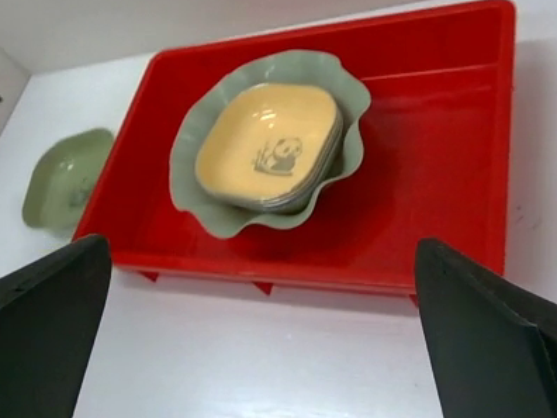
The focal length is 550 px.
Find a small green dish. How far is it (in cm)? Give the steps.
Location: (66, 171)
Edge pixels: (42, 226), (84, 132)
Apparent size = √((84 − 42)² + (226 − 132)²) = 103 px
True size ≈ 13.9 cm
Depth = focal length × true size ÷ apparent size = 550 × 13.9 ÷ 103 = 74.2 cm
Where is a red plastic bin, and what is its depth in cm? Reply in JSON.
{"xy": [435, 68], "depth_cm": 59.2}
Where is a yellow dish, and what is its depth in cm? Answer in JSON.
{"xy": [263, 149], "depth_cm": 60.3}
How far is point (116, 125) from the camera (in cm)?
79.7
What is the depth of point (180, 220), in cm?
64.4
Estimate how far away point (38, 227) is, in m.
0.72
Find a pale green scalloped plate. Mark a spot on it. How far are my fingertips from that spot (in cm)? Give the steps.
Where the fingertips would meet: pixel (259, 248), depth ≈ 14.9 cm
Pale green scalloped plate: pixel (301, 68), depth ≈ 60.4 cm
Ahead = object depth − fingertip depth = 60.4 − 14.9 = 45.5 cm
Right of the fingertips ≈ 2.8 cm
Down from the fingertips ≈ -13.8 cm
Total distance = √(ahead² + right² + down²) = √(45.5² + 2.8² + (-13.8)²) = 47.6 cm
